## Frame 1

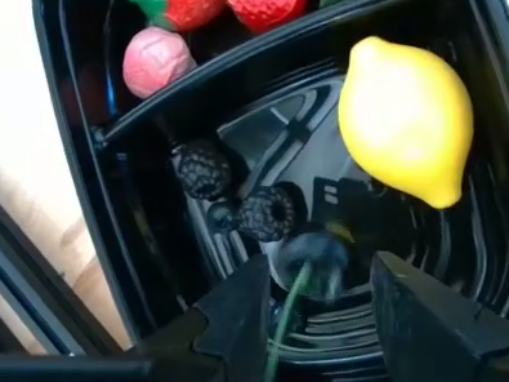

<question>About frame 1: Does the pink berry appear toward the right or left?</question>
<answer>left</answer>
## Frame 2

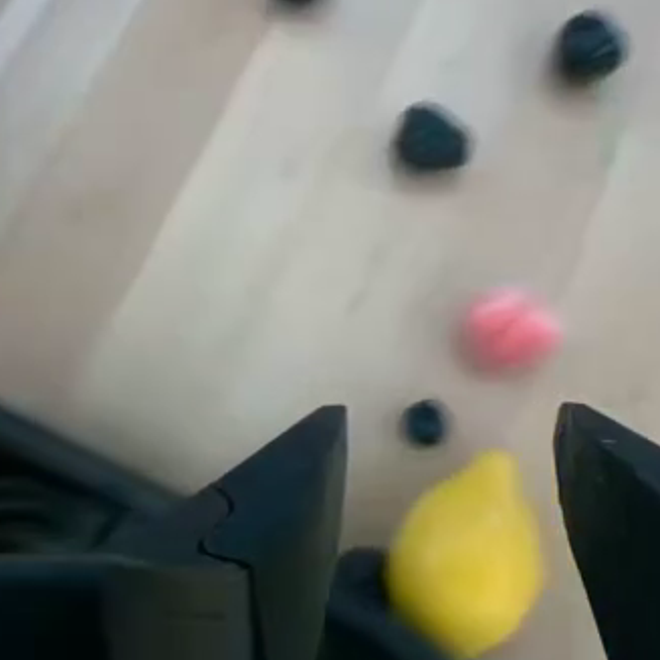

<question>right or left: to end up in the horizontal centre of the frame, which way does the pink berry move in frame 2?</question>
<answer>left</answer>
